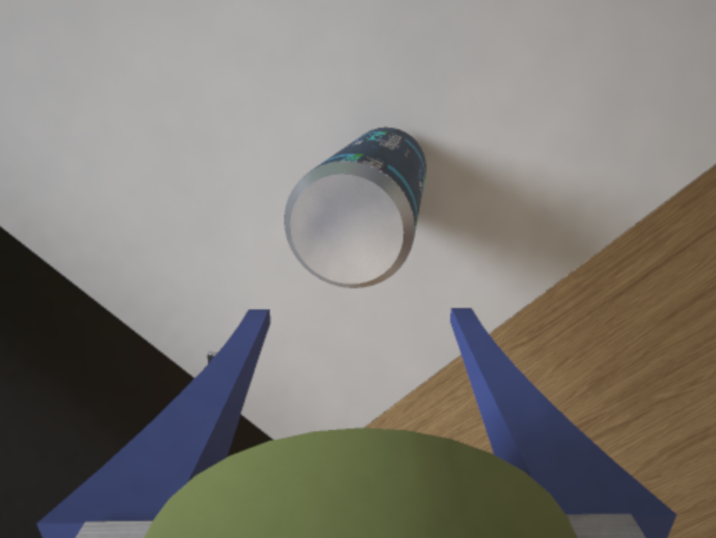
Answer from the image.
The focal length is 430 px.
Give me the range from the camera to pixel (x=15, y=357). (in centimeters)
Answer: approx. 40.7 centimeters
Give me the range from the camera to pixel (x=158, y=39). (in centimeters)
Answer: approx. 27.9 centimeters
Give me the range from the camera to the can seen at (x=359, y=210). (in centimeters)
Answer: approx. 16.1 centimeters
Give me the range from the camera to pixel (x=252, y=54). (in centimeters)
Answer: approx. 27.2 centimeters
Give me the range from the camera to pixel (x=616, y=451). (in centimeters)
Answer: approx. 135.0 centimeters
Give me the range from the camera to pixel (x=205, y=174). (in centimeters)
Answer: approx. 31.2 centimeters
